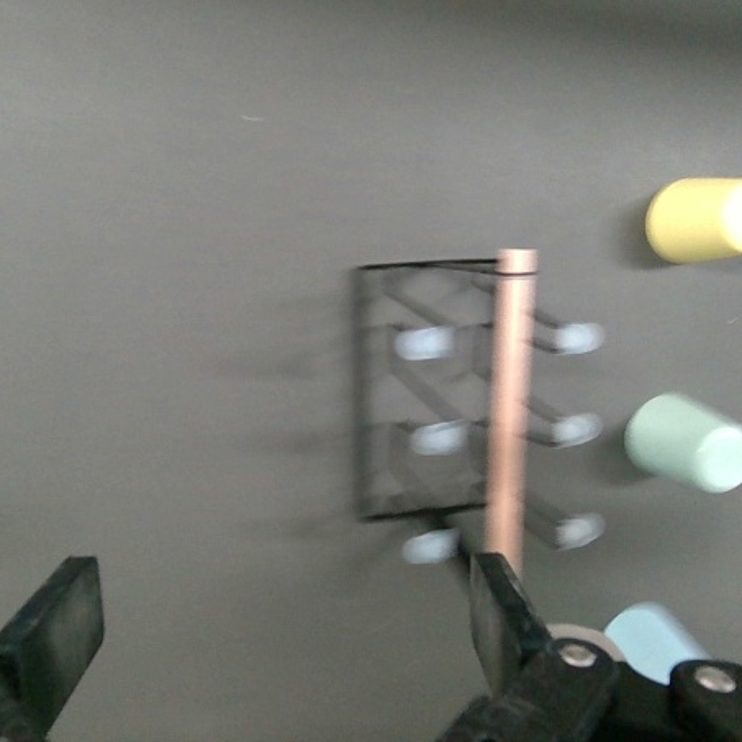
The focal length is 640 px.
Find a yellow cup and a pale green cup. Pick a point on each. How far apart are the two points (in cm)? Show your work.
Yellow cup: at (703, 218), depth ≈ 52.1 cm
Pale green cup: at (680, 439), depth ≈ 53.4 cm
Gap in the image plane ≈ 18.5 cm
Depth gap = 53.4 − 52.1 = 1.3 cm
Straight-line distance = √(gap in the image plane² + depth gap²) = √(18.5² + 1.3²) = 18.5 cm
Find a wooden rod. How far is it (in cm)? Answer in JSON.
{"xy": [516, 266], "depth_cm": 38.2}
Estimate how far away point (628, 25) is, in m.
0.548
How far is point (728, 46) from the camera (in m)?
0.563
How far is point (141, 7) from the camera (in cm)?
49.1
